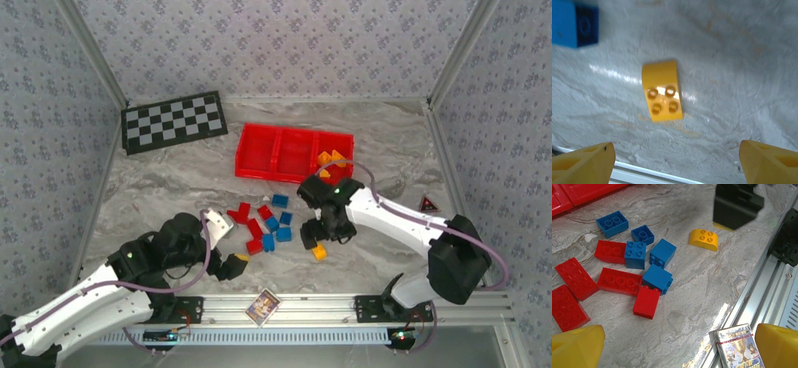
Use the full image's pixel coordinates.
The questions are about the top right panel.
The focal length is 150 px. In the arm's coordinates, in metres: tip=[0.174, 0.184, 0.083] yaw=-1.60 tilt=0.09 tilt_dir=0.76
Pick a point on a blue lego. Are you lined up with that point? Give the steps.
Blue lego: at (575, 25)
Spot straight below the gripper: (679, 109)
Error right in the image ~ -0.072 m
Error up in the image ~ 0.074 m
Image right, in the arm's axes = (cos(yaw), sin(yaw)) = (cos(-1.60), sin(-1.60)) = (-0.029, -1.000)
Image up, in the arm's axes = (-sin(yaw), cos(yaw)) = (1.000, -0.029)
Move = error right * image right + error up * image up = -0.072 * (-0.029, -1.000) + 0.074 * (1.000, -0.029) = (0.076, 0.070) m
Target = tip + move = (0.174, 0.184) + (0.076, 0.070) = (0.250, 0.254) m
Length of the move = sqrt(0.076**2 + 0.070**2) = 0.103 m
Lined up (within 0.02 m)? 0.103 >= 0.02, so no
